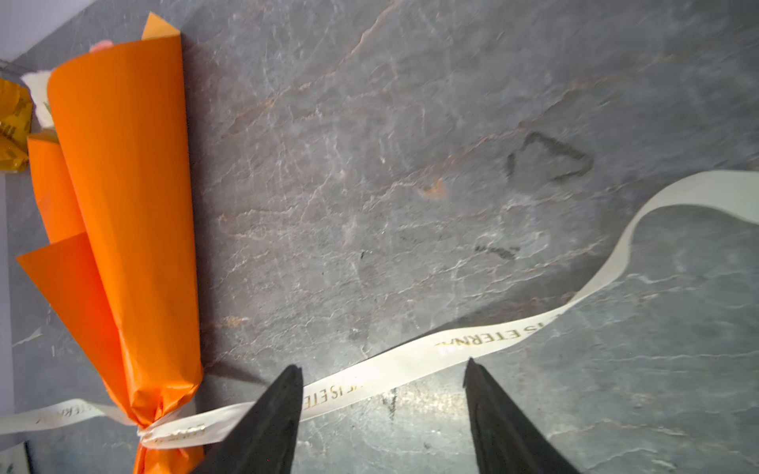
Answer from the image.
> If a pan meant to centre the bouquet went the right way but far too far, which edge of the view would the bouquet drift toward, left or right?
right
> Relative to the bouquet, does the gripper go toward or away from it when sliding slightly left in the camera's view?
toward
